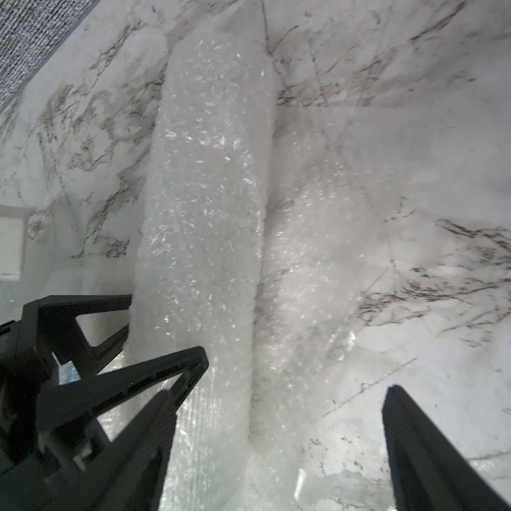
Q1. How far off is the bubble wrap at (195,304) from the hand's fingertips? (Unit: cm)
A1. 10.2 centimeters from the fingertips.

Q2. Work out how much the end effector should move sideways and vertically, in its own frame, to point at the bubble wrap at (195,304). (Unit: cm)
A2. It's 5.0 centimeters left and 2.4 centimeters down in the gripper's frame.

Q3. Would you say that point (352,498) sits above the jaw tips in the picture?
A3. No.

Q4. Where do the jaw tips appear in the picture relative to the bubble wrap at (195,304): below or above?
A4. In the picture, the jaw tips are below the bubble wrap at (195,304).

